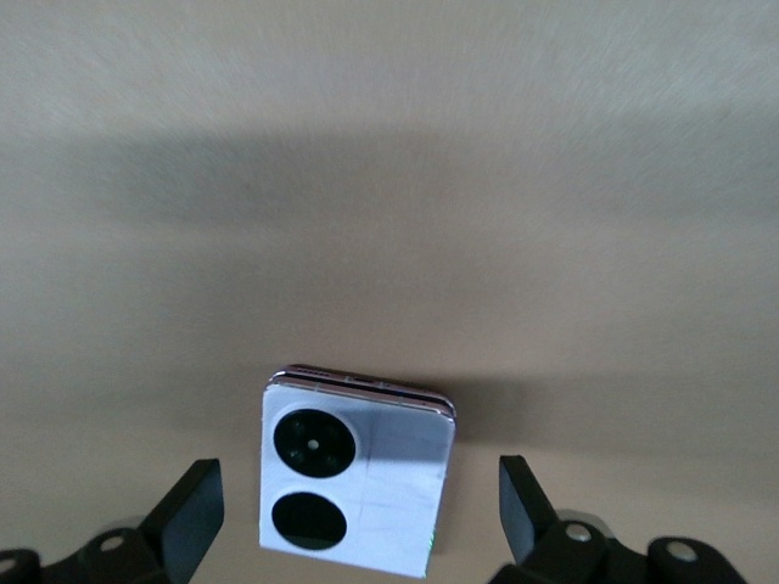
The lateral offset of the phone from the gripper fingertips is 0.3 cm to the left.
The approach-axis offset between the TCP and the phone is 1.5 cm.
